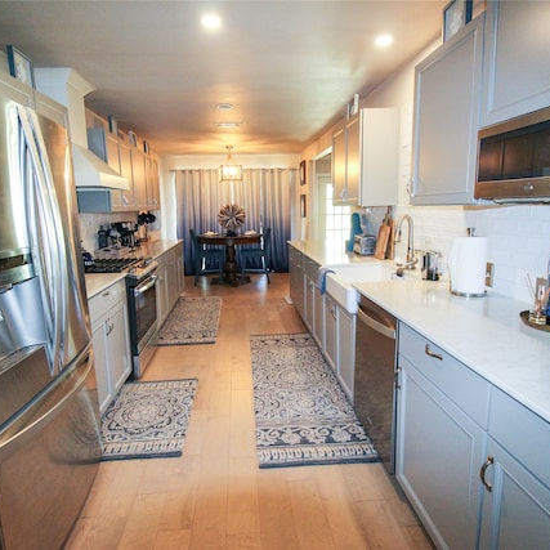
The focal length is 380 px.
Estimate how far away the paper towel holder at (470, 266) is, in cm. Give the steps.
Opposite edges: (469, 235), (466, 297)
Real size: about 31.8 cm
Size in the image = sqrt((469 - 466)^2 + (297 - 235)^2) = 62 px
Depth = focal length * real size / size in the image = 380 * 31.8 / 62 = 194.9 cm
